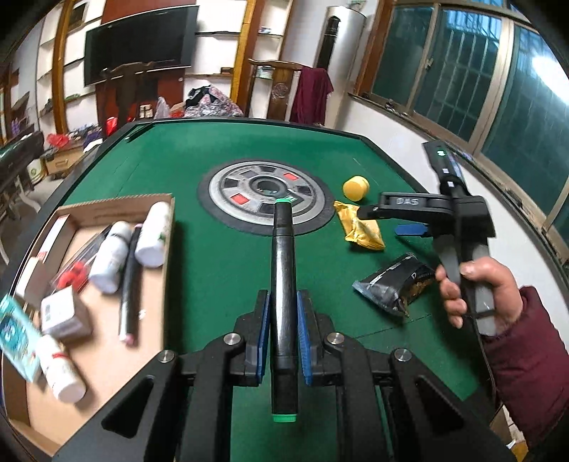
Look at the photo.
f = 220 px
**Question:** How far is point 171,203 from where the picture was taken, in cm?
**Answer:** Depth: 23.1 cm.

**Question:** What depth does the camera see point 276,411 at, in cm?
**Answer:** About 8.0 cm from the camera.

**Question:** distance from point 308,208 to point 362,268, in cm?
**Answer:** That's roughly 12.5 cm.

**Question:** Give me the range from the camera to point 308,208. Use cm.
**Answer:** The depth is 33.1 cm.

**Question:** I'd like the distance from the camera to point 362,268. Use cm.
**Answer:** Its depth is about 26.4 cm.

